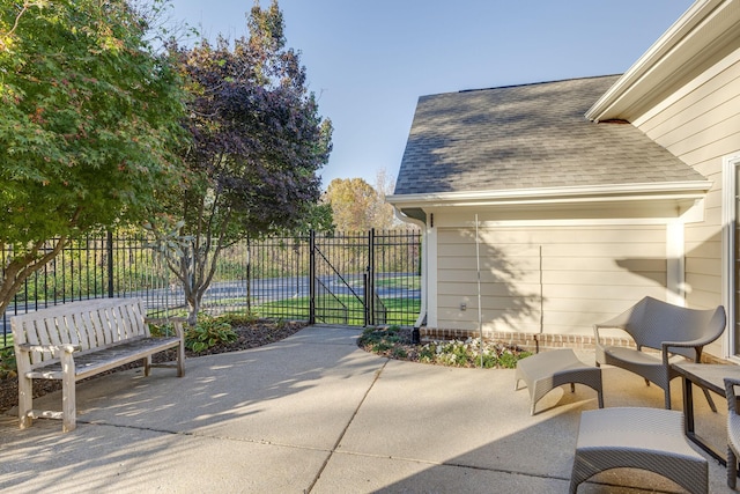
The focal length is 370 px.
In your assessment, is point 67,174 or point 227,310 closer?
point 67,174

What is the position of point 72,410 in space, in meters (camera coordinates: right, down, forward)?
(-2.59, 1.42, 3.17)

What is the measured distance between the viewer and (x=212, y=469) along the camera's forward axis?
2557 millimetres

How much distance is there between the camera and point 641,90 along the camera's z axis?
5344mm

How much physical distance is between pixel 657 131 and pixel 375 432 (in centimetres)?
604

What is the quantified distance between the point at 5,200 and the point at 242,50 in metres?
4.94

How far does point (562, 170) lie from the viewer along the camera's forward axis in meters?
5.20

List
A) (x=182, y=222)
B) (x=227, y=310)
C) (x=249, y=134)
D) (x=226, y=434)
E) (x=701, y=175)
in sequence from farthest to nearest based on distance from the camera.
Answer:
(x=227, y=310) > (x=249, y=134) > (x=182, y=222) > (x=701, y=175) > (x=226, y=434)

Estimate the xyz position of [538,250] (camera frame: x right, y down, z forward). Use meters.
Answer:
(2.49, 0.05, 5.39)

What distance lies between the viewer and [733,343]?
397 cm

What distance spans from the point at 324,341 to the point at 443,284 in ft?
7.35

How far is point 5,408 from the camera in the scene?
3619 mm

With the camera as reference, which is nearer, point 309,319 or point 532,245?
point 532,245

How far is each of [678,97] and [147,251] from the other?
9.88m

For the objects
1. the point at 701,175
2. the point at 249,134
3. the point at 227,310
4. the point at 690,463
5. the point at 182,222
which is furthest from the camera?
the point at 227,310

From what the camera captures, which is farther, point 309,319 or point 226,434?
point 309,319

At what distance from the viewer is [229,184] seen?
22.0 feet

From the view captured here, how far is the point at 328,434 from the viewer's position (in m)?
3.04

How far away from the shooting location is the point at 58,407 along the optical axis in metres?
3.62

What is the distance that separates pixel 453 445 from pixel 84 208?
4.59m

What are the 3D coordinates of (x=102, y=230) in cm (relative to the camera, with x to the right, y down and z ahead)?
(-355, -21, 485)

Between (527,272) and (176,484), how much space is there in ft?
16.0

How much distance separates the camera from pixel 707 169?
4.48m
